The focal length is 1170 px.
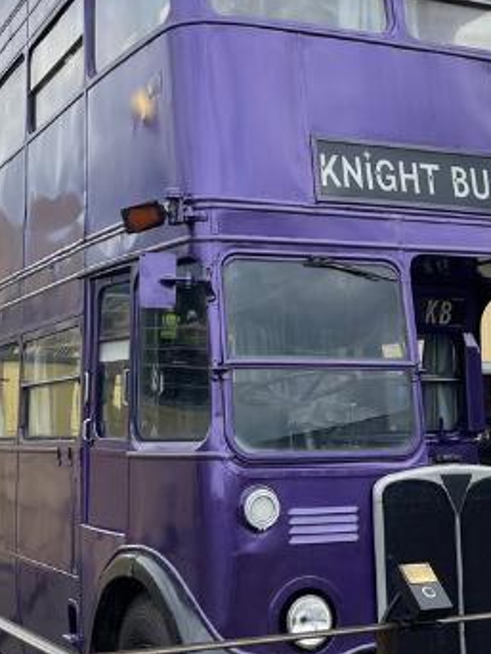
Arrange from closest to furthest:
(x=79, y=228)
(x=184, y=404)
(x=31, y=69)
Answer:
1. (x=184, y=404)
2. (x=79, y=228)
3. (x=31, y=69)

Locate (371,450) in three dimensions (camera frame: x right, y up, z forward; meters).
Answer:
(0.56, -0.54, 5.24)

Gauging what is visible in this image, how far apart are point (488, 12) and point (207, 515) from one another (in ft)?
10.2

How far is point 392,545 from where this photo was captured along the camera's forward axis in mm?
5082

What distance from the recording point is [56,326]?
22.2ft

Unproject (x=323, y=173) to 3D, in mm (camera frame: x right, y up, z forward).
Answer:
(365, 717, 5383)

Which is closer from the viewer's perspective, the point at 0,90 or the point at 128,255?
the point at 128,255

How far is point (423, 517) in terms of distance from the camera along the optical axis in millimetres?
5137

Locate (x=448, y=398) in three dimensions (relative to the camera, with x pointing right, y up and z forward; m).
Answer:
(1.11, -0.39, 6.45)

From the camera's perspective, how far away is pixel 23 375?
747 cm

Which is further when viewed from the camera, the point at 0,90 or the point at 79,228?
the point at 0,90

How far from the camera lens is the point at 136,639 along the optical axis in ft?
17.6

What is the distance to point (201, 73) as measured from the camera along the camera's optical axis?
17.0 feet

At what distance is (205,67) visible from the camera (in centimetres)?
520

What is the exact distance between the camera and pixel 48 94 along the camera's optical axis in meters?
7.16

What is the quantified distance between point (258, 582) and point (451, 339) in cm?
219

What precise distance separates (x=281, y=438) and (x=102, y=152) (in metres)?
1.93

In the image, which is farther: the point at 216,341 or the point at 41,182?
the point at 41,182

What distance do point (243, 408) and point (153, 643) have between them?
1.09 meters

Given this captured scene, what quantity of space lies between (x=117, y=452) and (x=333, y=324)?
1285 millimetres

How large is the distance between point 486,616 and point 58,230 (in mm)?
3547

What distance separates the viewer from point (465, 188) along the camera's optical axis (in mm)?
5772

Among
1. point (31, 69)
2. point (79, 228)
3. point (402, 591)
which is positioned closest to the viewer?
point (402, 591)
